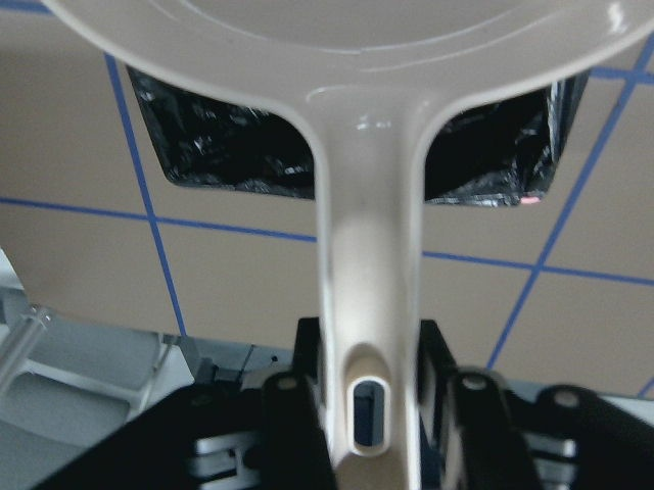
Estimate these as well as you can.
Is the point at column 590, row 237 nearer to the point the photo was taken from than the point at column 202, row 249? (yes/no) Yes
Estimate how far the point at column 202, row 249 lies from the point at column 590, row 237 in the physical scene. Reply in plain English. Straight-line distance, the point at column 590, row 237 to the point at column 202, row 249: 45.2 cm.
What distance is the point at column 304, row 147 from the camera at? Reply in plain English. From the lens, the point at column 304, row 147 is about 41.3 cm away.
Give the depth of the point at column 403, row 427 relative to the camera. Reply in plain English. The picture puts the point at column 403, row 427 at a depth of 15.1 cm.
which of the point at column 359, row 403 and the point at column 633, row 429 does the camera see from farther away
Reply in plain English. Between the point at column 359, row 403 and the point at column 633, row 429, the more distant from the lens is the point at column 359, row 403.
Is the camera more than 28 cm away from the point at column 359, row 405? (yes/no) No
